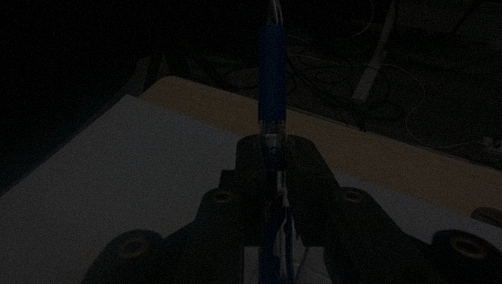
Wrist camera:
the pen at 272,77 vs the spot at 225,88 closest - The pen at 272,77.
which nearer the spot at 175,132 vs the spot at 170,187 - The spot at 170,187.
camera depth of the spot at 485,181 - 0.314 m.
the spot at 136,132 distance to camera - 0.387 m.
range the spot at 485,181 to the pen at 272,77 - 0.370 m.
